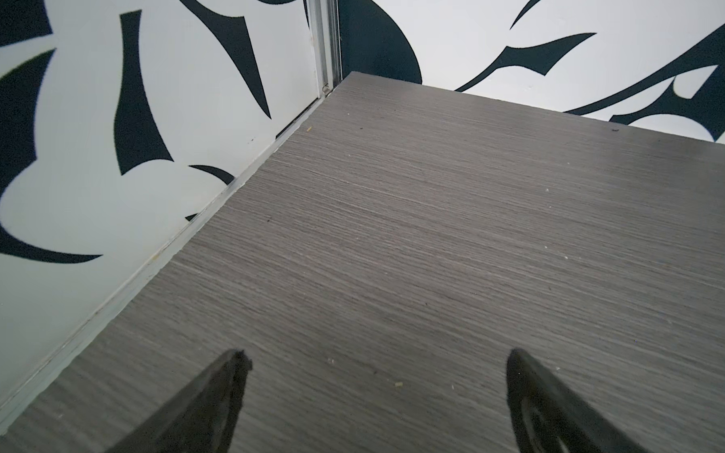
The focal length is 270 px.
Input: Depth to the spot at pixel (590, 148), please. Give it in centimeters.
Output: 29.7
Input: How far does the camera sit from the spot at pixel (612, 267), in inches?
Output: 7.9
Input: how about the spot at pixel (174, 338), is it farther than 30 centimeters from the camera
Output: no
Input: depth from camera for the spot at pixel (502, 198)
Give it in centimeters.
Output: 24.9
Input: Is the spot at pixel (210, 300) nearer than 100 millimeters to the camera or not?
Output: no
